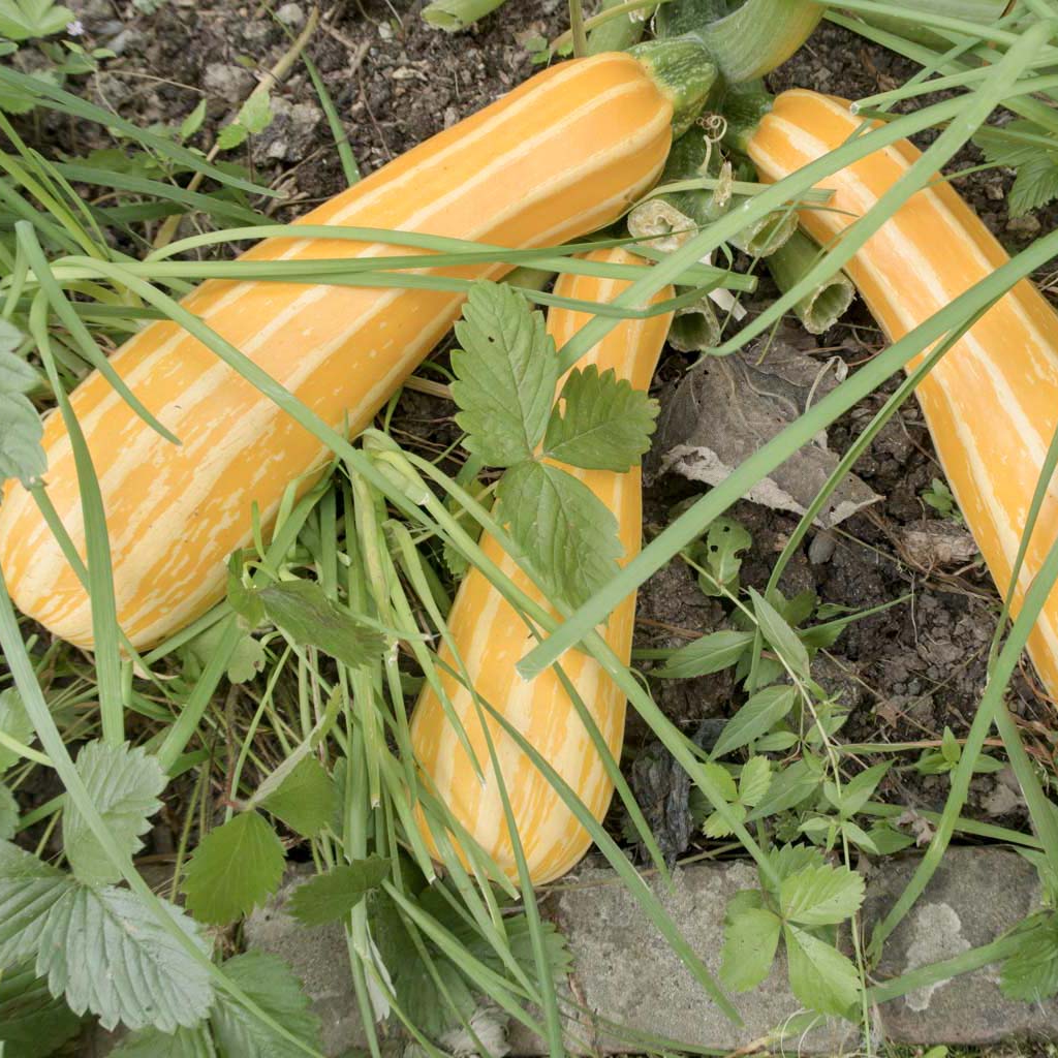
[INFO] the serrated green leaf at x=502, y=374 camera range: 35.5 cm
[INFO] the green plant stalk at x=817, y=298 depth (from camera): 45.5 cm
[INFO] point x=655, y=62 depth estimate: 43.3 cm
